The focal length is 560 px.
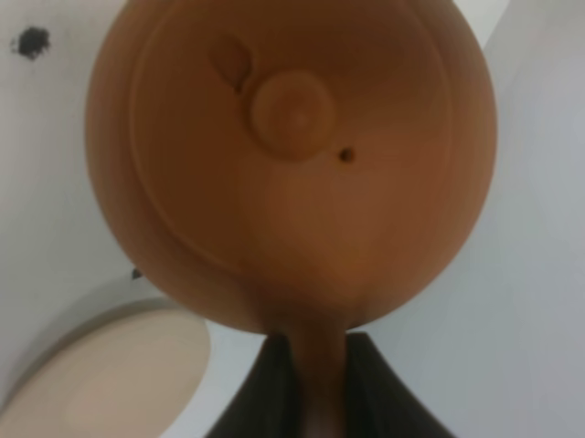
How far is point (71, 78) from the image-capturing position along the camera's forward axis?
0.178 metres

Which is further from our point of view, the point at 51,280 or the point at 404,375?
the point at 404,375

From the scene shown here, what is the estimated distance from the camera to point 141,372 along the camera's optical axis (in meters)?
0.268

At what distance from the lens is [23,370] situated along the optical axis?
22.4cm

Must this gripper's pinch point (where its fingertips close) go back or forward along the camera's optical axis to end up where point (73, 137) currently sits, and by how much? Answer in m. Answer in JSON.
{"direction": "forward", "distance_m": 0.069}

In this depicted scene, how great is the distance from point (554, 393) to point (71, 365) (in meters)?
0.288

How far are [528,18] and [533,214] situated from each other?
0.129m

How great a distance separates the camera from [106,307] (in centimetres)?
23.9

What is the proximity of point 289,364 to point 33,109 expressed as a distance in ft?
0.407

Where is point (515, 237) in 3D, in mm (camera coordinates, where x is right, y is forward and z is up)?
(146, 373, -12)

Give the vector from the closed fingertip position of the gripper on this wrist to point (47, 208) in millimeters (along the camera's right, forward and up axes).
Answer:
(-89, 77, 34)

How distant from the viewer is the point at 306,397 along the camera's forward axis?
10.1 centimetres

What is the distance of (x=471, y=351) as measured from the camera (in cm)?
38.9

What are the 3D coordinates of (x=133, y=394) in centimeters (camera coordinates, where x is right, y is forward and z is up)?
(-7.8, 27.3, -8.5)

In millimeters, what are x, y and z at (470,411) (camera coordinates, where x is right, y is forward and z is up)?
(121, 389, -132)

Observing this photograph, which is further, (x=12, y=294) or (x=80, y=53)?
(x=12, y=294)

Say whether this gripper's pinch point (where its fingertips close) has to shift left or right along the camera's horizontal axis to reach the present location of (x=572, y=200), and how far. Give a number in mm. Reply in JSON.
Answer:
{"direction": "right", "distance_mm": 171}

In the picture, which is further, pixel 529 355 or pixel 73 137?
pixel 529 355

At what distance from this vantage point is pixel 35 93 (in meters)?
0.172

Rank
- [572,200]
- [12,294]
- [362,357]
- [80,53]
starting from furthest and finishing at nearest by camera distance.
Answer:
[572,200]
[12,294]
[80,53]
[362,357]

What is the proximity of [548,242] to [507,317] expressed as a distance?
0.186 feet

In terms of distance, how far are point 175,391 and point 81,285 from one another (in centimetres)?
9.9

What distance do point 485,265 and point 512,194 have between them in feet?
0.167

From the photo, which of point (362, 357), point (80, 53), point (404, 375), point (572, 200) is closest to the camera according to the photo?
point (362, 357)

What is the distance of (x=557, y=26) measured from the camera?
14.12 inches

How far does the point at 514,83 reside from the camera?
1.230 feet

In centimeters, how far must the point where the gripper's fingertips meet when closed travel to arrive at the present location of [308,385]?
2.0
